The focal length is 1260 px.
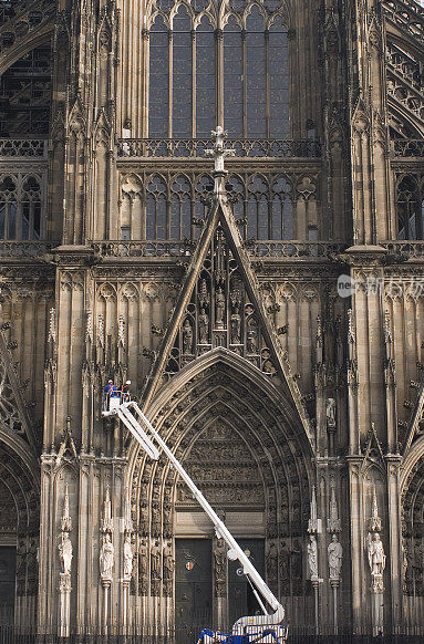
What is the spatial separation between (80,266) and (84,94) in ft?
19.3

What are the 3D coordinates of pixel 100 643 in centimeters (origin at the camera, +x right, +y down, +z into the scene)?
(-318, 915, 3617)

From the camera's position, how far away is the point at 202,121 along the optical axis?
142 feet

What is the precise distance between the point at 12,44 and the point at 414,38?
45.3ft

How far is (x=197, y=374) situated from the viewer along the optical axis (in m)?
39.1

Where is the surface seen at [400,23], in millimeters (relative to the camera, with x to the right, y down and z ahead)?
(6544, -10371, 43528)

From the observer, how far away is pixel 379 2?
4180cm

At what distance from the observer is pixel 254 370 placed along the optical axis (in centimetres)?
3890

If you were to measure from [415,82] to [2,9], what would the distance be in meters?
16.0

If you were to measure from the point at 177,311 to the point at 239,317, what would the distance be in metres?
2.00

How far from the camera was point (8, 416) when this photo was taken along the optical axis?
3901cm

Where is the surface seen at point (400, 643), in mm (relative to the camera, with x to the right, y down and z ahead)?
(5342, 9123, 36033)

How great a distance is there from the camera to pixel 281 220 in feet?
135

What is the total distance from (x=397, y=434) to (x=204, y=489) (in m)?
6.33

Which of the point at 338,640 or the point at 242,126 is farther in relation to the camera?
the point at 242,126

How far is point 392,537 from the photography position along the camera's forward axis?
3692cm

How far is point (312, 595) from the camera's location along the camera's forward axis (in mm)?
37548

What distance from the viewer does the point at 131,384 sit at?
3899 cm

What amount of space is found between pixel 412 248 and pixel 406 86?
24.4ft
